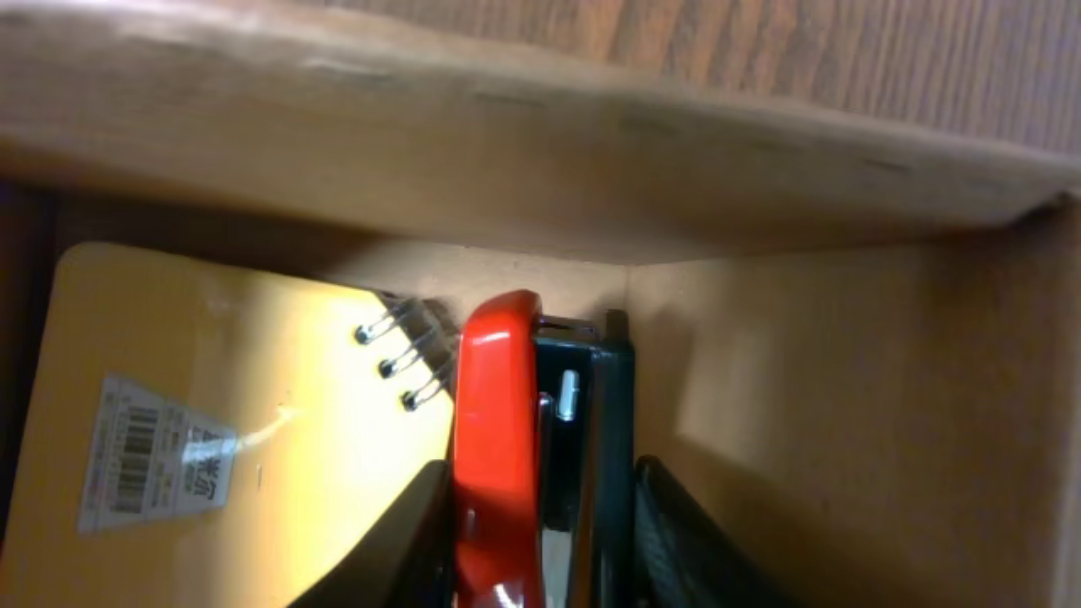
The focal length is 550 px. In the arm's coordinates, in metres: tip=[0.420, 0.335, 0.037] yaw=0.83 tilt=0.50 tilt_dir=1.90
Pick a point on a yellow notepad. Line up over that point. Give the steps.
Yellow notepad: at (227, 446)
Spot straight below the gripper: (534, 502)
Error right in the picture: about -0.057 m
Error up in the picture: about 0.005 m
Picture right, in the arm's axes = (cos(yaw), sin(yaw)) = (cos(0.83), sin(0.83)) = (0.675, 0.738)
Picture up, in the arm's axes = (-sin(yaw), cos(yaw)) = (-0.738, 0.675)
Move = error right * picture right + error up * picture up = -0.057 * (0.675, 0.738) + 0.005 * (-0.738, 0.675) = (-0.042, -0.039) m
New position = tip + move = (0.420, 0.335) + (-0.042, -0.039) = (0.378, 0.296) m
Distance to move = sqrt((-0.042)^2 + (-0.039)^2) = 0.057 m
Lined up already (within 0.02 m)? 0.057 >= 0.02, so no
